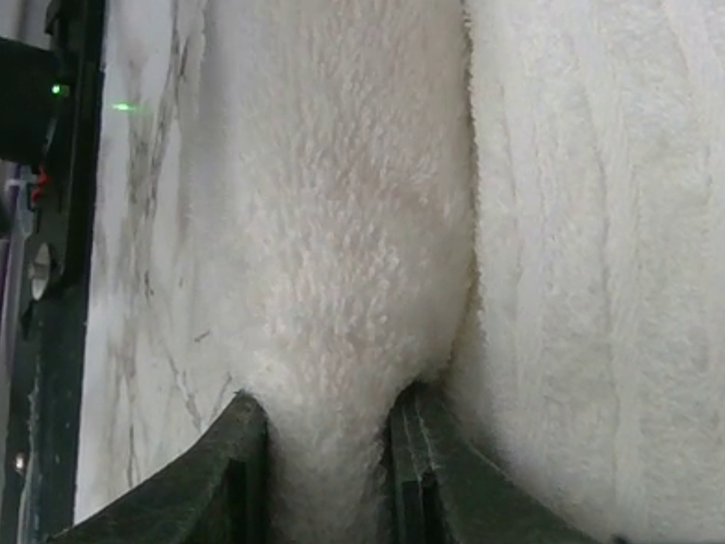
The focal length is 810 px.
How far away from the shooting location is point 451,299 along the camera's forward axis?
13.9cm

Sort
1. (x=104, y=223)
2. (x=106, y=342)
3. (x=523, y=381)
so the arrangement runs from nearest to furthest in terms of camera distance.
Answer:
(x=523, y=381) < (x=106, y=342) < (x=104, y=223)

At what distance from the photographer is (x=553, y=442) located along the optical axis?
126 mm

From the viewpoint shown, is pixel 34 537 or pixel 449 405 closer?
pixel 449 405

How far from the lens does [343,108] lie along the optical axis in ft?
0.44

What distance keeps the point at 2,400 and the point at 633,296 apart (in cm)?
45.7

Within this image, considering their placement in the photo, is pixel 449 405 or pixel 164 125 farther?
pixel 164 125

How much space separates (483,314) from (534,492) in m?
0.03

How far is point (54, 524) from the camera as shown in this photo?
372 millimetres

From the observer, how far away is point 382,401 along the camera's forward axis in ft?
0.41

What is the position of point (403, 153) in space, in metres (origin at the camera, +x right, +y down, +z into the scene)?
(0.007, -0.020, 0.137)

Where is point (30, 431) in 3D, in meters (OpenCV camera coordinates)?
(-0.171, 0.082, 0.414)

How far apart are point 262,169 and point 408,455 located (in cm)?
5.4

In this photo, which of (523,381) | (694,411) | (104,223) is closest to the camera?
(694,411)

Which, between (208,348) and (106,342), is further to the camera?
(106,342)

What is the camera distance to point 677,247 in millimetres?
112

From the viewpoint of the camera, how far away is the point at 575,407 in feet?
0.40

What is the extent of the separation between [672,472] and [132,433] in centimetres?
24.0

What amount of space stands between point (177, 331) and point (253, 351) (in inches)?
6.48

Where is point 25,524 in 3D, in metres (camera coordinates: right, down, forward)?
(-0.169, 0.126, 0.400)

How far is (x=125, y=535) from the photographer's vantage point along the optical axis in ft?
0.26

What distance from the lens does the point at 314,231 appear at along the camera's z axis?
13.0 centimetres

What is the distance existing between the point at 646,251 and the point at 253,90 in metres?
0.07
